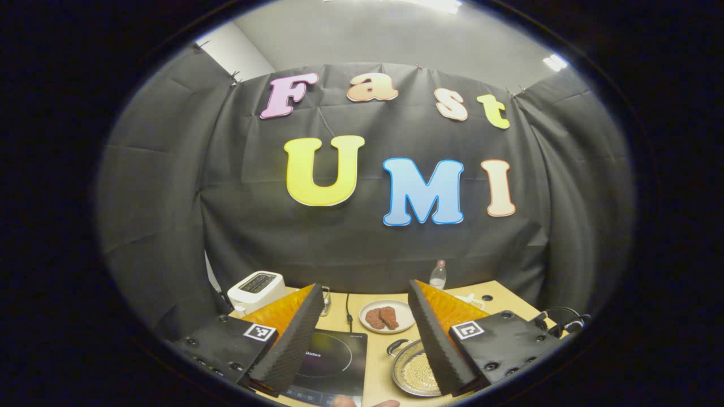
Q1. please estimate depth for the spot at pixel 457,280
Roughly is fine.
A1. About 0.71 meters

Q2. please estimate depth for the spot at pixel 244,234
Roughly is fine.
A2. About 0.73 meters

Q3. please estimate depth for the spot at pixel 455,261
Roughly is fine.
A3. About 0.73 meters

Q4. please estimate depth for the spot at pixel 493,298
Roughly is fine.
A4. About 0.52 meters

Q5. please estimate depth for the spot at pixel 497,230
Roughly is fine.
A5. About 0.70 meters

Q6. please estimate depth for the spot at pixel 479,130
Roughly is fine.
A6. About 0.69 meters

